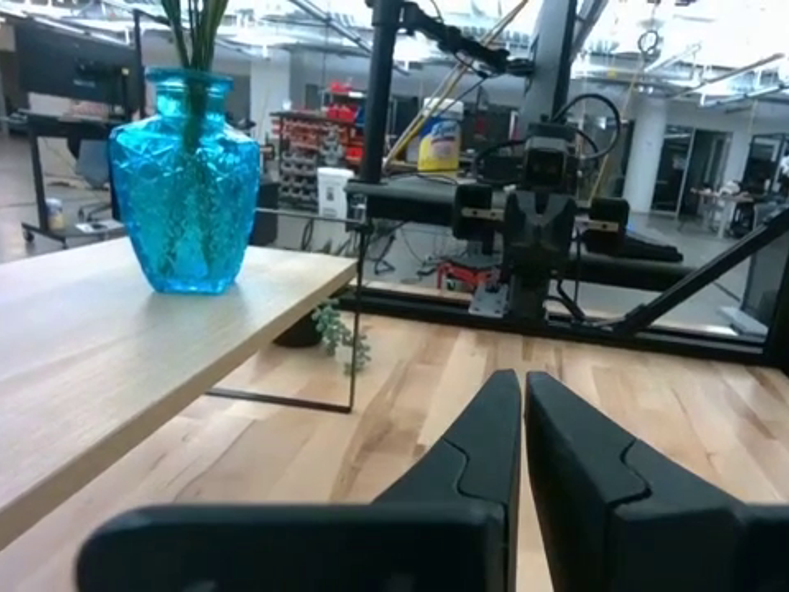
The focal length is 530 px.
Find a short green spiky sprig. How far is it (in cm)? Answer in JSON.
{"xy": [336, 334], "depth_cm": 61.6}
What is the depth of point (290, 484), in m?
0.386
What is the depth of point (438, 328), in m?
0.726
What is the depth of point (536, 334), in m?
0.746
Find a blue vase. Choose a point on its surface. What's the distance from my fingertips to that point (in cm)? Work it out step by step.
Where the fingertips would meet: pixel (524, 393), depth ≈ 11.0 cm
Blue vase: pixel (186, 165), depth ≈ 30.1 cm
Ahead = object depth − fingertip depth = 30.1 − 11.0 = 19.1 cm
Right of the fingertips ≈ -17.4 cm
Down from the fingertips ≈ -9.6 cm
Distance = √(ahead² + right² + down²) = √(19.1² + (-17.4)² + (-9.6)²) = 27.6 cm
